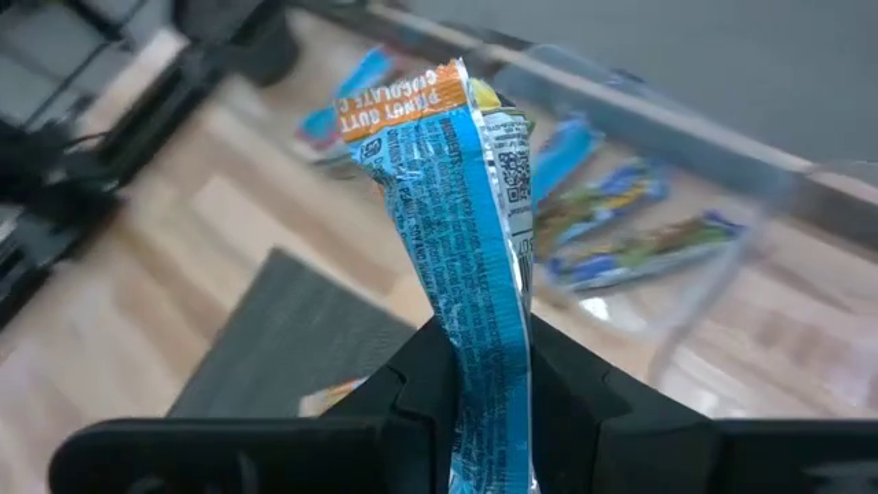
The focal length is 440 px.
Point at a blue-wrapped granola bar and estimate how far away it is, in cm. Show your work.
Pixel: (460, 218)
Endpoints: (419, 74), (532, 449)
Span in pixels = √((532 - 419)² + (449 - 74)²) = 392 px
True span ≈ 7.6 cm
Depth = focal length × true span / span in pixels = 440 × 7.6 / 392 = 8.5 cm
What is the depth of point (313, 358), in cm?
38.1
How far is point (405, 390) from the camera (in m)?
0.065
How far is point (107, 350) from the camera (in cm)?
45.0
